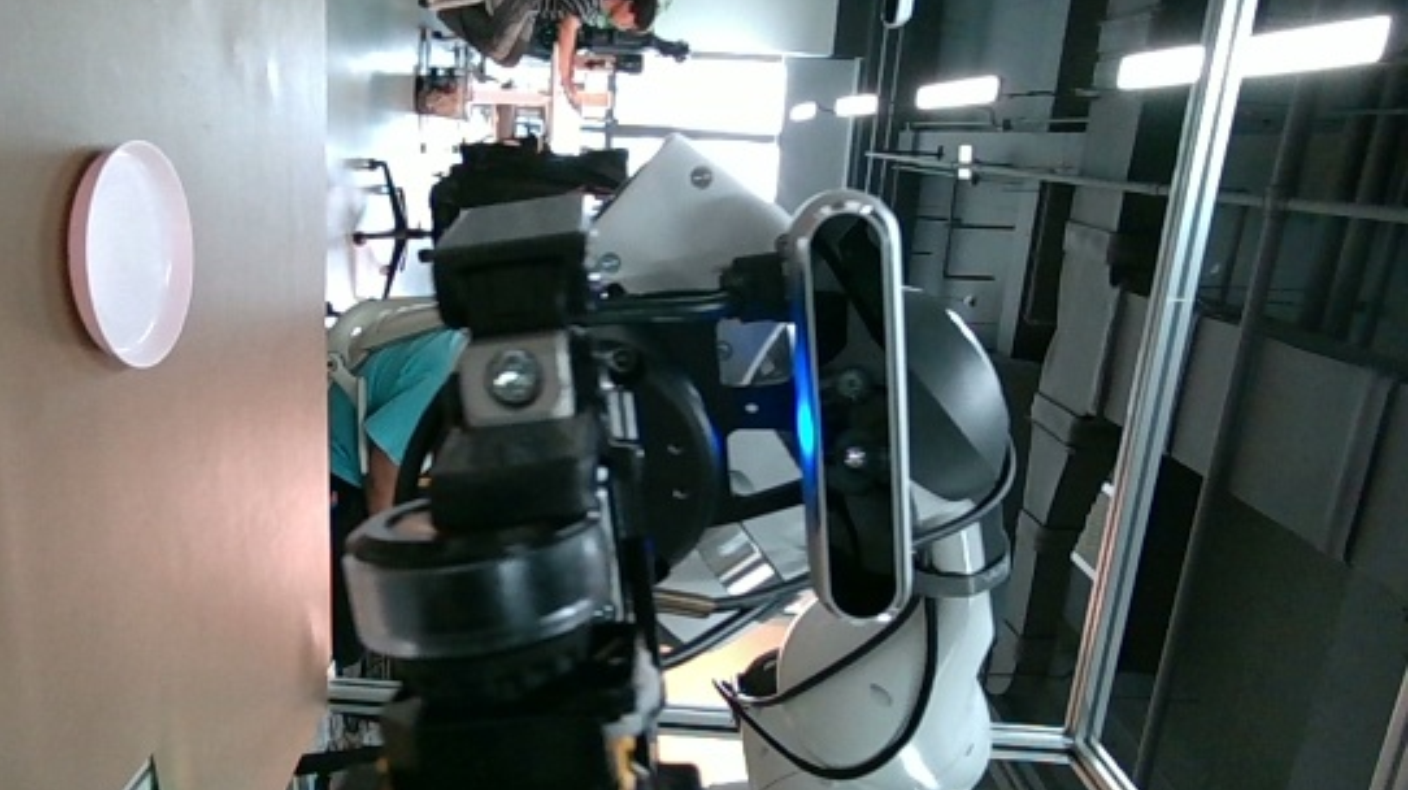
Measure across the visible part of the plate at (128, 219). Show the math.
Physical size ≈ 17.6 cm
Opposite edges: (129, 141), (129, 365)
Size in pixels = 365 − 141 = 224 px
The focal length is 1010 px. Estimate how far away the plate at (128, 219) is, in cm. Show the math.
Depth = focal length × physical size / size in pixels = 1010 × 17.6 / 224 = 79.4 cm
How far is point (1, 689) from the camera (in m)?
0.686
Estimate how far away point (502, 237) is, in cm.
18.0
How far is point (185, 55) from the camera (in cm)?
90.6
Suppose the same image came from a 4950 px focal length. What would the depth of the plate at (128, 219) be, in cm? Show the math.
Depth = focal length × physical size / size in pixels = 4950 × 17.6 / 224 = 388.9 cm
